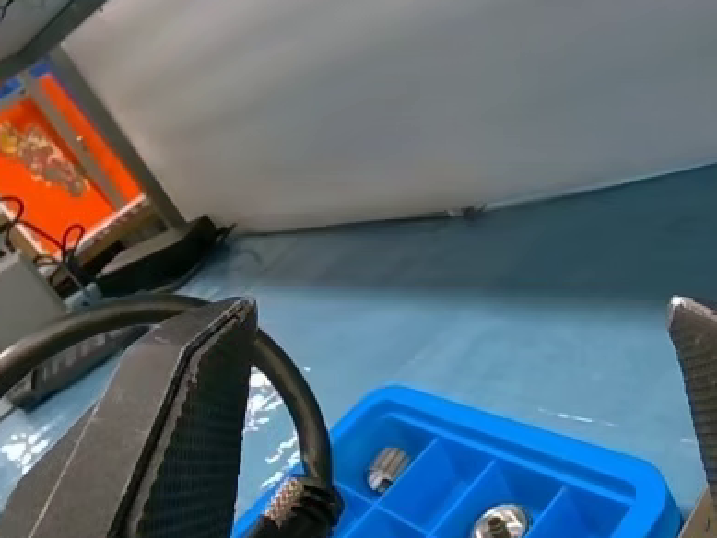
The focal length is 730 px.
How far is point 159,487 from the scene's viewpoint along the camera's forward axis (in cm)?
6.8

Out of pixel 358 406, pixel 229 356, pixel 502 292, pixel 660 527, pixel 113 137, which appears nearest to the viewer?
pixel 229 356

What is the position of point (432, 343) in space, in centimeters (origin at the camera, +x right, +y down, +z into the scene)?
(6.4, 6.4, 62.1)

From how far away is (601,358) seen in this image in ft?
1.59

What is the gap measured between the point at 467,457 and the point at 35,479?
1.218 feet

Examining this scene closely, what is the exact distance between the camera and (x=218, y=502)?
8.6 cm

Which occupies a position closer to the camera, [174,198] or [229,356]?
[229,356]

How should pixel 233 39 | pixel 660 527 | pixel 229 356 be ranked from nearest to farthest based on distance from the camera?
pixel 229 356 → pixel 660 527 → pixel 233 39

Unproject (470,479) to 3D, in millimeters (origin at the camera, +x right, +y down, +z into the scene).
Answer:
(65, 121, 418)

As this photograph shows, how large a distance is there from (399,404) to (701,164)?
1.140ft

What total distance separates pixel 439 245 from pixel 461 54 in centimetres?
20.6

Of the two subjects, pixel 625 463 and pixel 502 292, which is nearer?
pixel 625 463

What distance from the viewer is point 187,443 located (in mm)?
76

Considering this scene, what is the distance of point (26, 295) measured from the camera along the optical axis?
978 mm

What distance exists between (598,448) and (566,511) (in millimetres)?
35

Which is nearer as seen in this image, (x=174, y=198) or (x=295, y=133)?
(x=295, y=133)

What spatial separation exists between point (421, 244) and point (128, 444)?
0.75 meters

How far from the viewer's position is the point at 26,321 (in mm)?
978

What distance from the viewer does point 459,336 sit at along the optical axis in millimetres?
605

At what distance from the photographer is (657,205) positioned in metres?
0.61

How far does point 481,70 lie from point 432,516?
430 mm

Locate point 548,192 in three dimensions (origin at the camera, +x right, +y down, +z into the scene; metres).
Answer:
(0.194, -0.077, 0.731)

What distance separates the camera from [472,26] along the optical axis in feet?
2.14
